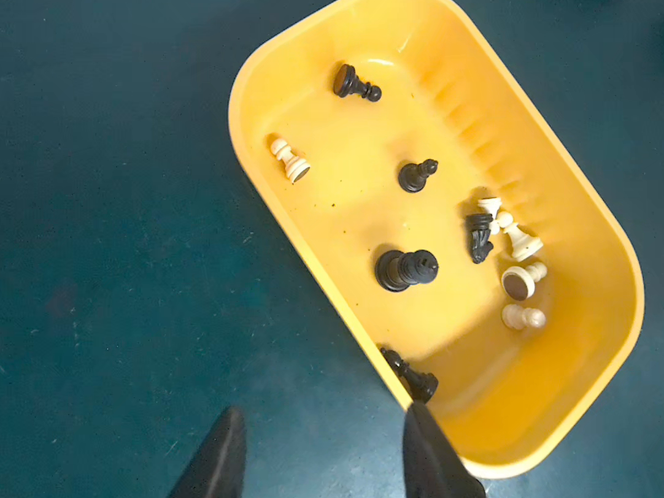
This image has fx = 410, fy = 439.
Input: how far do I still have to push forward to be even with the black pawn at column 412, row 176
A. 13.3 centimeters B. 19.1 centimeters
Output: B
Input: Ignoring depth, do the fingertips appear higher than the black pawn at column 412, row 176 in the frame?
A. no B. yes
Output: A
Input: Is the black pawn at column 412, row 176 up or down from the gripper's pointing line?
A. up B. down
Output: B
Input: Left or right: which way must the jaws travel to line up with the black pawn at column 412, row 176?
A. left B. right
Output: B
